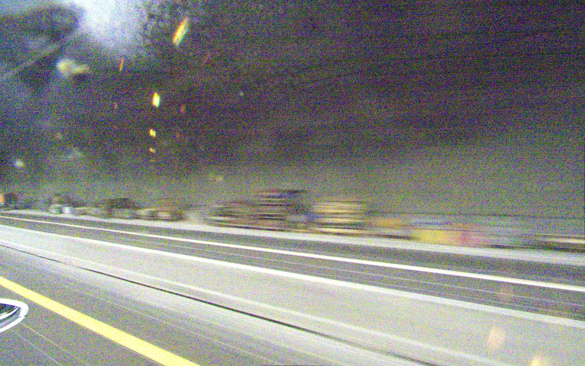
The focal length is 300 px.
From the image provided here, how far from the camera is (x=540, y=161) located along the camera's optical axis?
7924 mm

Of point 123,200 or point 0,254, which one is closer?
point 0,254

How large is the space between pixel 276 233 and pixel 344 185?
2997 mm

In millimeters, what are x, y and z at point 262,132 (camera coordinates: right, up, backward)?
(-1257, 2191, -12267)

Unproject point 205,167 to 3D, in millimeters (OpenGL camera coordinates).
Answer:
(-4269, 981, -14668)

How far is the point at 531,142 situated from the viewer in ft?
26.1

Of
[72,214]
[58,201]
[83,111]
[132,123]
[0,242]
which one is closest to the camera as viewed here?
[0,242]

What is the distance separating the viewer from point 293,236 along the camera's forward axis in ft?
33.1

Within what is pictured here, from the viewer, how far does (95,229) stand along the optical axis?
39.0ft

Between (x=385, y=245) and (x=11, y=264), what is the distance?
8706 mm

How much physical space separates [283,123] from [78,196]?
1871 cm

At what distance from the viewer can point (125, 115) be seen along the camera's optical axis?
51.2 feet

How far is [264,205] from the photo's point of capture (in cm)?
1088

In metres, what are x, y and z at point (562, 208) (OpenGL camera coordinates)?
(6.92, -0.49, -7.67)

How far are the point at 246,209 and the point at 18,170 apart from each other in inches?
1137

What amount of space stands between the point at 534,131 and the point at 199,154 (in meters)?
12.9

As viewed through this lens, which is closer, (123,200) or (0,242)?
(0,242)

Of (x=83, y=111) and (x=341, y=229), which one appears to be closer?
(x=341, y=229)

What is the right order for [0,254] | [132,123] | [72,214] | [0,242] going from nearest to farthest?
[0,254], [0,242], [132,123], [72,214]

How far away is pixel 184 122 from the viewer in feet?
46.0

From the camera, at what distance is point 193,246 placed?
8128mm

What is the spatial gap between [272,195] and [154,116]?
8.14 meters

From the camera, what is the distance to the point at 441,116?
8856 mm
